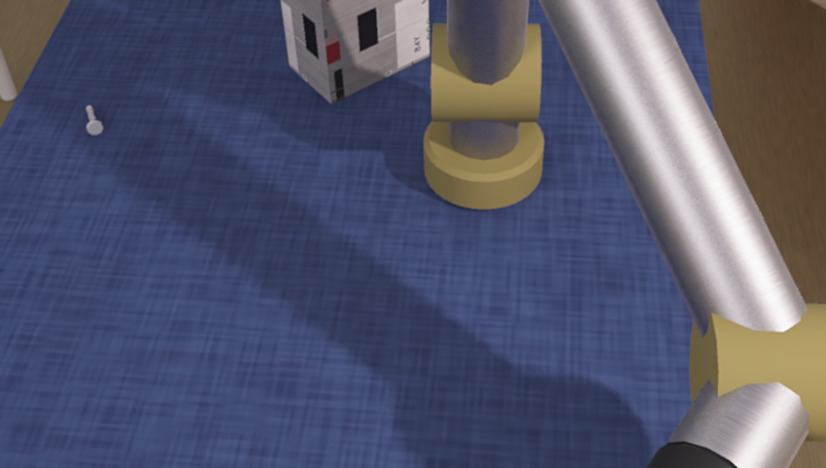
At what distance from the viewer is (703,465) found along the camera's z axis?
0.481 m

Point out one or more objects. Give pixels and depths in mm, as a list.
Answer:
- bolt (93, 123): 860 mm

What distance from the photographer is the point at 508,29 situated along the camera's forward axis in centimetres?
68.3

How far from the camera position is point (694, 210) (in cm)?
51.7

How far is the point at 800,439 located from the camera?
20.01 inches

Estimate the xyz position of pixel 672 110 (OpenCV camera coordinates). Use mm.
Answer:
(122, -58, 519)

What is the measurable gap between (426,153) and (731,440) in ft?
1.203

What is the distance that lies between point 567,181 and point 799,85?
128.0cm

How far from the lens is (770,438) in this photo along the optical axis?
1.618 feet

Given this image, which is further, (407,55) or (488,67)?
(407,55)

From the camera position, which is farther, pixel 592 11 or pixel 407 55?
pixel 407 55

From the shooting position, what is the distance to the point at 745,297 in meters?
0.515

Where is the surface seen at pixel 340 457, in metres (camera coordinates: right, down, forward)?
(-0.043, 0.133, 0.658)

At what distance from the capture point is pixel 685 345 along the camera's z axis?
2.326 ft

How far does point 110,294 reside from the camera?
0.752 metres

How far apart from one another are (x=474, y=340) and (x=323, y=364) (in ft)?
0.324

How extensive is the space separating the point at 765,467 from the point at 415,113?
462mm

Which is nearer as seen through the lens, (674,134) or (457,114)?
(674,134)
